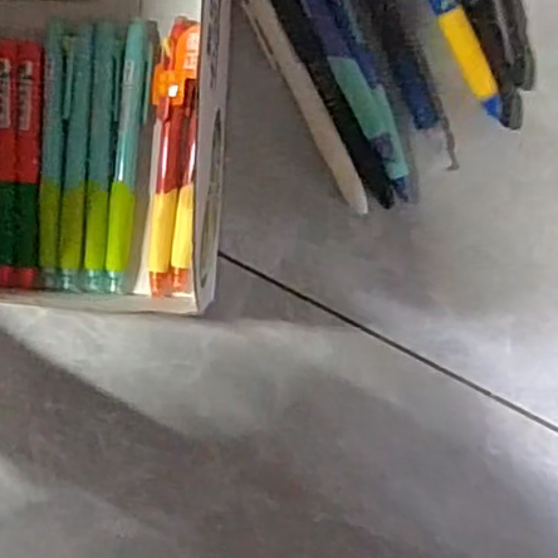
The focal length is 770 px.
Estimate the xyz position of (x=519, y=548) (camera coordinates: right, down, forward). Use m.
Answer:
(0.119, 0.136, 0.419)

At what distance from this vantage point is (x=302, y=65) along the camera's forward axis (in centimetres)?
39.6

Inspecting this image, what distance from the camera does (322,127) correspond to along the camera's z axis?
1.307 feet

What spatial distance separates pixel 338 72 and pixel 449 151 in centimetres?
6.9

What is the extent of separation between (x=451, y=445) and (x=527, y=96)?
0.598ft

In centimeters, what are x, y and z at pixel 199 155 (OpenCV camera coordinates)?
(-4.2, -6.5, 40.0)

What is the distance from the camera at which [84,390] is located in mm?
420

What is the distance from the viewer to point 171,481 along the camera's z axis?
1.388ft

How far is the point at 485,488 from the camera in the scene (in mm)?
421

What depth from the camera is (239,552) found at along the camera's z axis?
0.426 meters

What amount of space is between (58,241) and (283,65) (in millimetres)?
148

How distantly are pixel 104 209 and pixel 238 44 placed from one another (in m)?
0.110

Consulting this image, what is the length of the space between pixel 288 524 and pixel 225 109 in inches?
8.80

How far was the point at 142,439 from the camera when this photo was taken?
1.382ft

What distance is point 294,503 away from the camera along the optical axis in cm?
42.6

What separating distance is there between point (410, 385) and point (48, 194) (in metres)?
0.215

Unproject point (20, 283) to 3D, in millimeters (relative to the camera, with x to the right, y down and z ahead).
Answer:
(-138, 2, 400)

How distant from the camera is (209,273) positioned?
40.9cm
